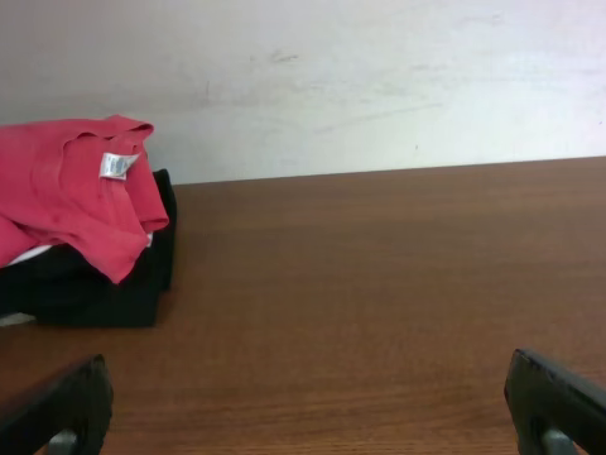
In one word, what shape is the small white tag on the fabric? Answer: Rectangular
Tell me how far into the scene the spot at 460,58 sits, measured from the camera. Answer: About 54.2 centimetres.
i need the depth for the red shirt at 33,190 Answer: About 37.3 centimetres.
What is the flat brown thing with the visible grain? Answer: It is a wooden tabletop.
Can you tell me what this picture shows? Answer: A pile of folded fabric, pinkish-red on top of black, sits at the left of a brown wooden table against a pale wall, with two dark gripper fingers at the bottom corners.
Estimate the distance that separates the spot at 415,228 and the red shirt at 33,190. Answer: About 38.9 centimetres.
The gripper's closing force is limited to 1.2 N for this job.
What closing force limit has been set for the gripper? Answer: 1.2 N
